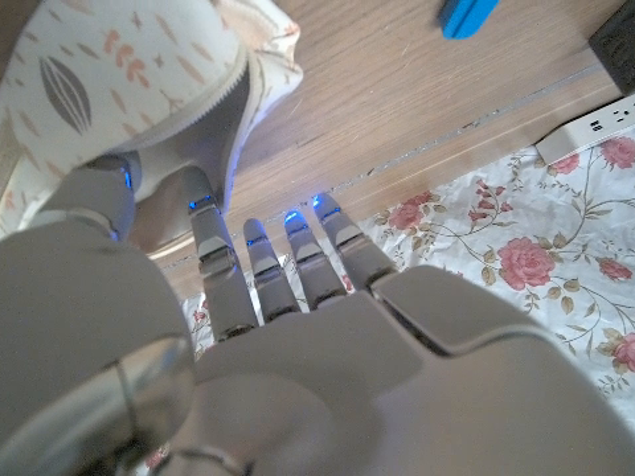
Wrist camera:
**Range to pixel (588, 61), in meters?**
Somewhere near 0.334m.

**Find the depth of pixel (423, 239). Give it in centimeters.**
I'd say 58.6cm.

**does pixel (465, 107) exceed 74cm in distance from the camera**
no

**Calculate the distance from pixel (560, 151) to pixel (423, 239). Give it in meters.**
Approximately 0.260m.

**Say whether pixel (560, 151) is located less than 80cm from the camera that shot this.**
yes

